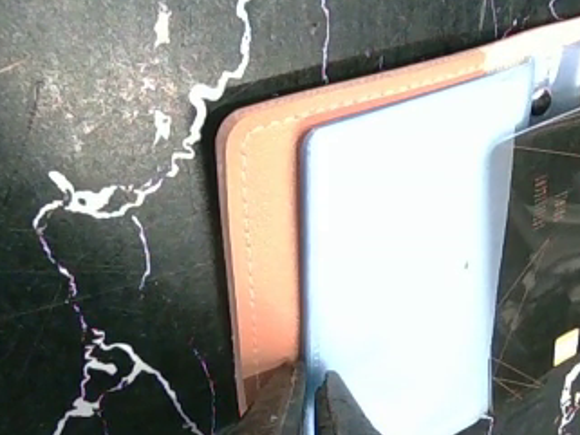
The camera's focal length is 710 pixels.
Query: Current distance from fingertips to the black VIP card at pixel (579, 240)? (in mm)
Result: about 81 millimetres
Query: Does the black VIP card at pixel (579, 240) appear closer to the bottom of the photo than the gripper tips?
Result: no
